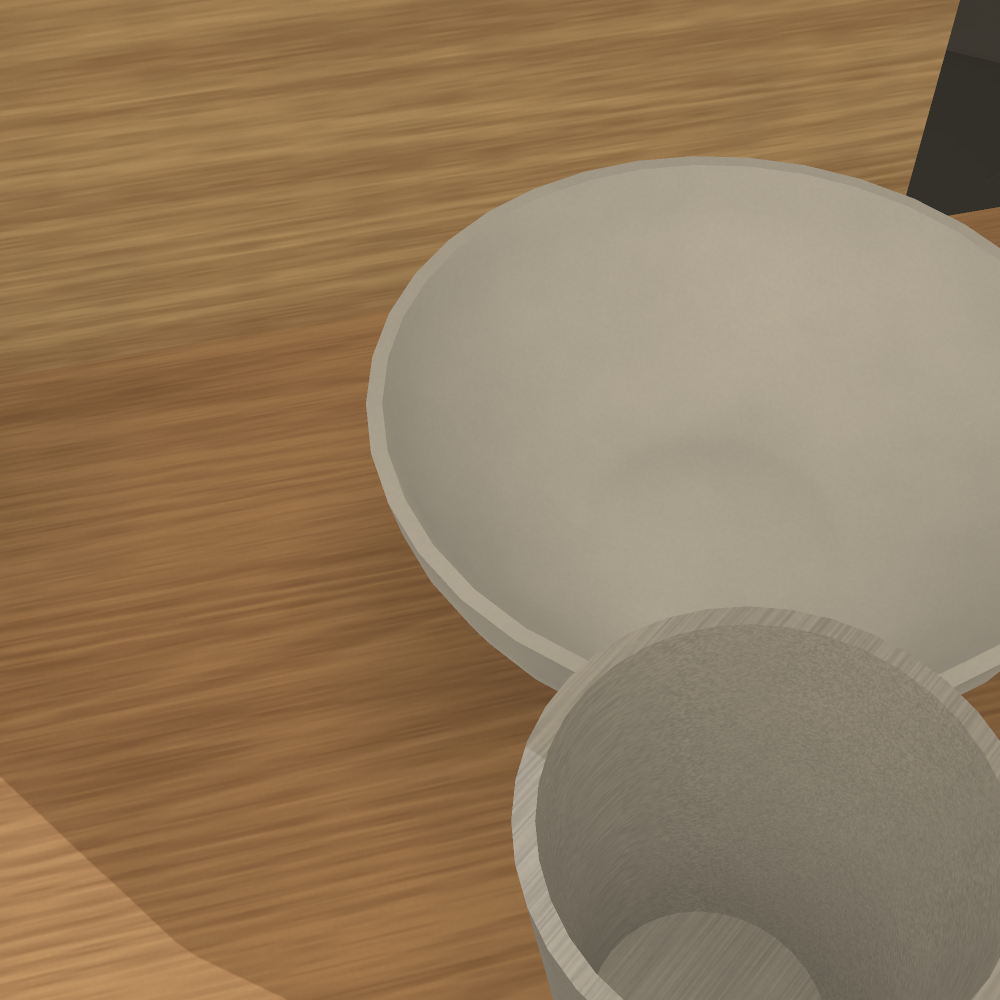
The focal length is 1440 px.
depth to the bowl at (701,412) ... 32.3 cm
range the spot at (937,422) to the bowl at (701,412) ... 5.1 cm
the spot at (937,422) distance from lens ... 30.4 cm
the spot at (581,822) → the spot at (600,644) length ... 7.7 cm
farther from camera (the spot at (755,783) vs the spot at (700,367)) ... The spot at (700,367)
